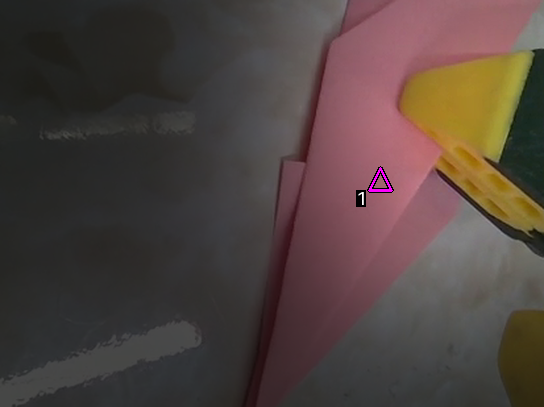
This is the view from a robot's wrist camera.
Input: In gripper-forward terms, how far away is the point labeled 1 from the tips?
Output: 8.4 centimetres
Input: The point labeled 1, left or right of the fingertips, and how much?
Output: Right 4.6 centimetres
